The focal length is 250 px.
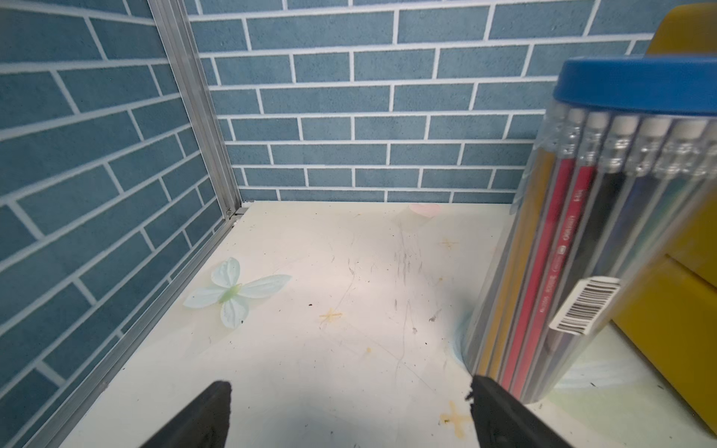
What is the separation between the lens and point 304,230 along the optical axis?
1.272 ft

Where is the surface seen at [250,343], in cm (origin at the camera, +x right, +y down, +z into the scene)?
(-9.6, 9.3, 24.0)

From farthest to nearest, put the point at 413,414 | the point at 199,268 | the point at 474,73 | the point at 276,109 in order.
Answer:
the point at 276,109
the point at 474,73
the point at 199,268
the point at 413,414

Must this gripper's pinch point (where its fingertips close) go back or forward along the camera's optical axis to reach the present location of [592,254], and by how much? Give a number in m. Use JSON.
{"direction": "forward", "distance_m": 0.018}

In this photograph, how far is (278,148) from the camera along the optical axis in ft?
1.51

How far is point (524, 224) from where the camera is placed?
0.13m

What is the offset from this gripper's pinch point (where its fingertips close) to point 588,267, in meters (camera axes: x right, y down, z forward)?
(0.110, -0.039, 0.020)

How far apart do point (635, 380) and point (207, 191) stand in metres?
0.58

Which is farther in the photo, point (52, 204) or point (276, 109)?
point (276, 109)

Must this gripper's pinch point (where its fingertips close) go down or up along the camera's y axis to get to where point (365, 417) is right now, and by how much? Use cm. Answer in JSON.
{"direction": "down", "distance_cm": 7.4}

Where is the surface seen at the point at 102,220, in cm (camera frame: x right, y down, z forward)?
(-28.4, -2.2, 28.7)

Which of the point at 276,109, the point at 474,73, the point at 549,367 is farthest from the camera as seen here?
the point at 276,109

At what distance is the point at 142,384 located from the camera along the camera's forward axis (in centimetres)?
21.1

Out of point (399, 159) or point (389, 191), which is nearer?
point (399, 159)

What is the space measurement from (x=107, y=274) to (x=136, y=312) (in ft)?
0.20

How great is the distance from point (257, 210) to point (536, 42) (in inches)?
18.65

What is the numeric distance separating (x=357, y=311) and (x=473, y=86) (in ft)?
1.16

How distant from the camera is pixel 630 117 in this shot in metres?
0.09

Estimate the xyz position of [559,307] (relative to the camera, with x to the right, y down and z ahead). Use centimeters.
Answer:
(10.9, 3.3, 13.1)

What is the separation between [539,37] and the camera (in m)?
0.34

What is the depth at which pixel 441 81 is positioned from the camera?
0.38m

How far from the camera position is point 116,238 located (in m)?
0.30

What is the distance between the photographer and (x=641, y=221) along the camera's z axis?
0.10 m

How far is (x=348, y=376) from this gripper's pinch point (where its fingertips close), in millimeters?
131

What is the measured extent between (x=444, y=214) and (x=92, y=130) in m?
0.46

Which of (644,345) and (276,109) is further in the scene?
(276,109)

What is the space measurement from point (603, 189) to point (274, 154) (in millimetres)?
458
